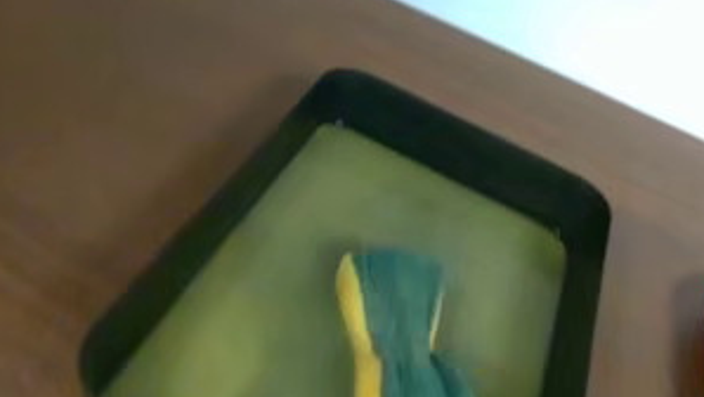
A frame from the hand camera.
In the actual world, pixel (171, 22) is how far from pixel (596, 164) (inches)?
12.5 inches

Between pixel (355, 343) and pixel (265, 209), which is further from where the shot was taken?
pixel (265, 209)

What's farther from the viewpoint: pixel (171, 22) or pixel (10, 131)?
pixel (171, 22)

